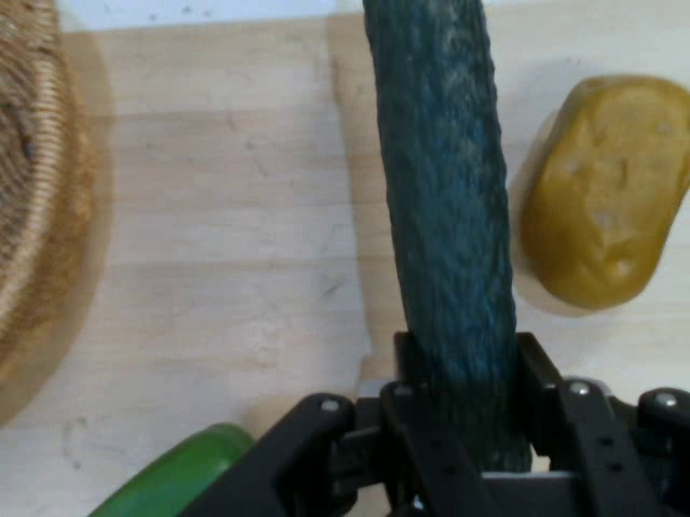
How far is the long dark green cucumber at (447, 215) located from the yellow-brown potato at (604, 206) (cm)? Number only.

10.0

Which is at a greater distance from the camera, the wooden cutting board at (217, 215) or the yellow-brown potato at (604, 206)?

wooden cutting board

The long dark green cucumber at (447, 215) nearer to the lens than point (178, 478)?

Yep.

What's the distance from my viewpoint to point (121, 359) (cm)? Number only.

29.5

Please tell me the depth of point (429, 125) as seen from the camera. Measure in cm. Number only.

16.0

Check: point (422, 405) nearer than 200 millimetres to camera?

Yep.

